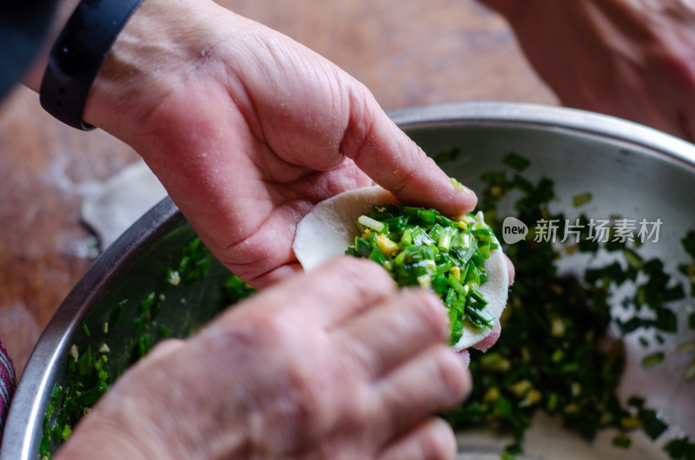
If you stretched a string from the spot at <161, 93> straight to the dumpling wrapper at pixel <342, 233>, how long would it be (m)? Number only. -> 0.085
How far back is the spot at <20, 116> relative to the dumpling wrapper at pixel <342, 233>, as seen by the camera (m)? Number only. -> 0.126
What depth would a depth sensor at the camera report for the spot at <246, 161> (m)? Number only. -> 0.324
